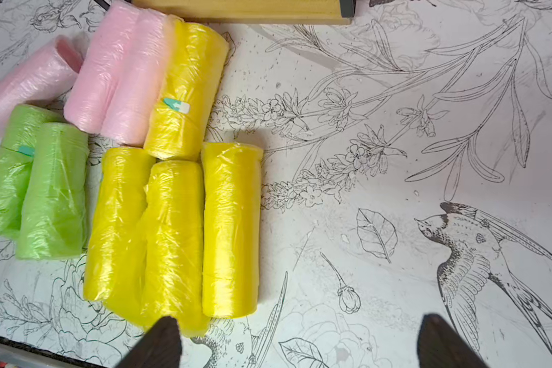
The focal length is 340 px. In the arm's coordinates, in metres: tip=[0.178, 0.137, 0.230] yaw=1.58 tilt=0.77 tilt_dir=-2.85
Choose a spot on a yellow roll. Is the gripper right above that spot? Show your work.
Yellow roll: at (231, 160)
Spot straight below the gripper: (364, 273)
Offset right in the image: about -0.112 m
Offset up in the image: about 0.093 m
Image right, in the arm's axes = (cos(yaw), sin(yaw)) = (cos(1.58), sin(1.58)) = (-0.009, 1.000)
Image up, in the arm's axes = (-sin(yaw), cos(yaw)) = (-1.000, -0.009)
Move = offset right * image right + offset up * image up = -0.112 * (-0.009, 1.000) + 0.093 * (-1.000, -0.009) = (-0.092, -0.113) m
Target = tip + move = (0.178, 0.137) + (-0.092, -0.113) = (0.086, 0.024) m
Length of the move = sqrt((-0.092)^2 + (-0.113)^2) = 0.146 m
Lined up (within 0.02 m)? 0.146 >= 0.02, so no
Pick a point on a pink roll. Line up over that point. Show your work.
Pink roll: at (40, 79)
Spot straight below the gripper: (364, 273)
Offset right in the image: about -0.361 m
Offset up in the image: about 0.196 m
Image right, in the arm's axes = (cos(yaw), sin(yaw)) = (cos(1.58), sin(1.58)) = (-0.009, 1.000)
Image up, in the arm's axes = (-sin(yaw), cos(yaw)) = (-1.000, -0.009)
Move = offset right * image right + offset up * image up = -0.361 * (-0.009, 1.000) + 0.196 * (-1.000, -0.009) = (-0.193, -0.363) m
Target = tip + move = (0.178, 0.137) + (-0.193, -0.363) = (-0.015, -0.226) m
Length of the move = sqrt((-0.193)^2 + (-0.363)^2) = 0.411 m
Lined up before the move (within 0.02 m)? 0.411 >= 0.02, so no
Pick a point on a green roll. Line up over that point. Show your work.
Green roll: at (53, 206)
Spot straight below the gripper: (364, 273)
Offset right in the image: about -0.308 m
Offset up in the image: about 0.057 m
Image right, in the arm's axes = (cos(yaw), sin(yaw)) = (cos(1.58), sin(1.58)) = (-0.009, 1.000)
Image up, in the arm's axes = (-sin(yaw), cos(yaw)) = (-1.000, -0.009)
Move = offset right * image right + offset up * image up = -0.308 * (-0.009, 1.000) + 0.057 * (-1.000, -0.009) = (-0.054, -0.309) m
Target = tip + move = (0.178, 0.137) + (-0.054, -0.309) = (0.124, -0.172) m
Length of the move = sqrt((-0.054)^2 + (-0.309)^2) = 0.314 m
Lined up before the move (within 0.02 m)? 0.314 >= 0.02, so no
